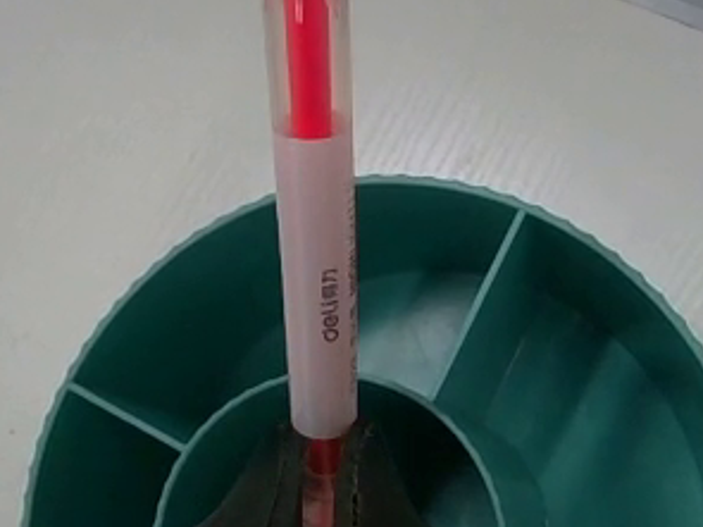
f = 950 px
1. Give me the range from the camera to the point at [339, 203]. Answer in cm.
11.9
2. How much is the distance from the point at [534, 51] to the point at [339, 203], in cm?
19.3
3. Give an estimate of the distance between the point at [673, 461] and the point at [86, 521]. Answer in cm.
13.9
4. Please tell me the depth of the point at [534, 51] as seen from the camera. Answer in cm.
29.3
